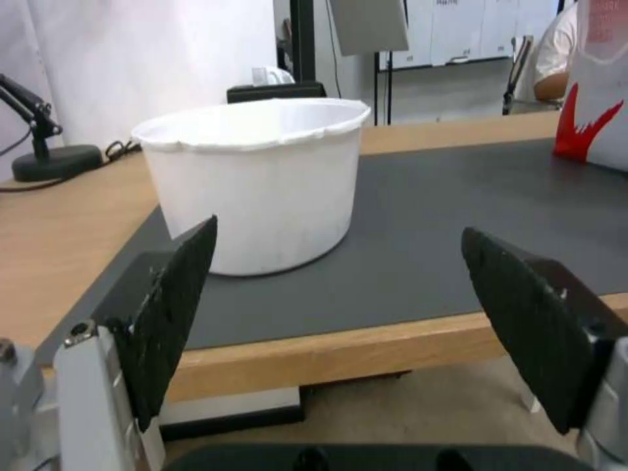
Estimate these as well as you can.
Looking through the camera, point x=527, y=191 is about 41.9 centimeters away.
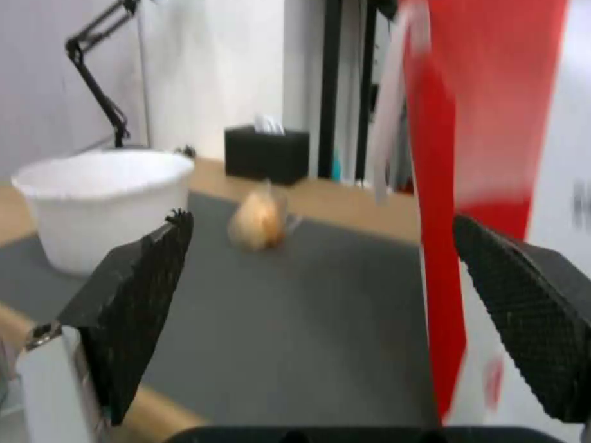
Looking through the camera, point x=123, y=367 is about 7.9 centimeters away.
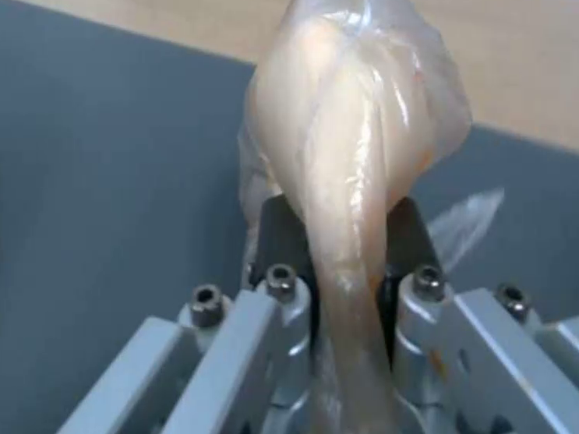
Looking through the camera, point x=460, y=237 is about 17.6 centimeters away.
